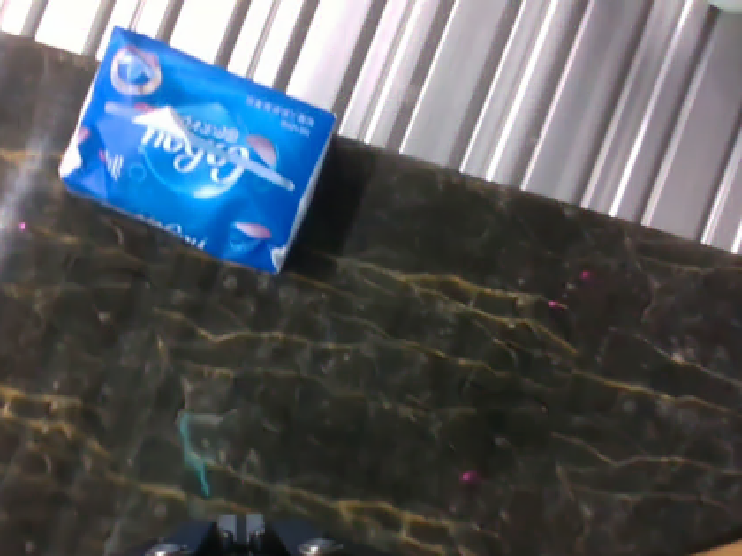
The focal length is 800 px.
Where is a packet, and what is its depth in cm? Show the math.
Location: (198, 149)
Opposite edges: (85, 106), (308, 200)
Size in pixels = √((308 - 85)² + (200 - 106)²) = 242 px
Actual size ≈ 13.7 cm
Depth = focal length × actual size / size in pixels = 800 × 13.7 / 242 = 45.3 cm
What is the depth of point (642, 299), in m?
0.496
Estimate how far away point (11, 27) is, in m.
0.504
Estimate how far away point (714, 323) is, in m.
0.495
